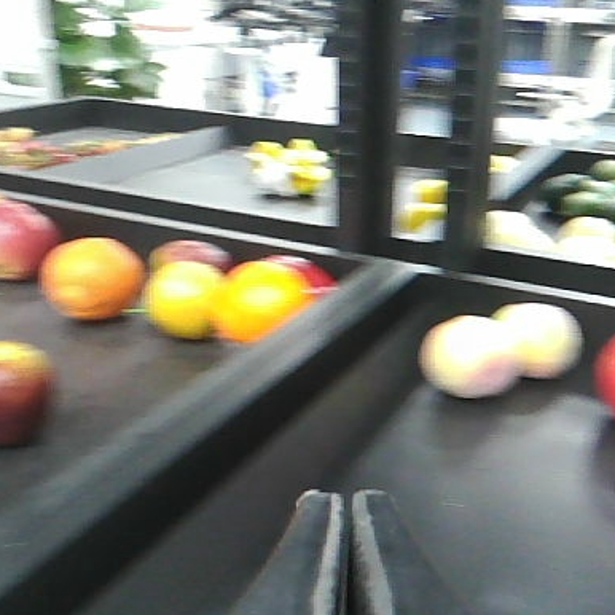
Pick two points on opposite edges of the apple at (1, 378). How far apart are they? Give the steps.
Real size ≈ 8.2 cm
Endpoints: (1, 341), (1, 445)
Apparent size = 445 - 341 = 104 px
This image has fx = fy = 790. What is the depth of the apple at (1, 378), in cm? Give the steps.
Depth = focal length · real size / apparent size = 790 · 8.2 / 104 = 62.3 cm
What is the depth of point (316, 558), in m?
0.094
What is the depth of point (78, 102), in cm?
197.3
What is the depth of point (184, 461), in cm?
51.4
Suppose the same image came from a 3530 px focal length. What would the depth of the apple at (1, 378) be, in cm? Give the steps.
Depth = focal length · real size / apparent size = 3530 · 8.2 / 104 = 278.3 cm
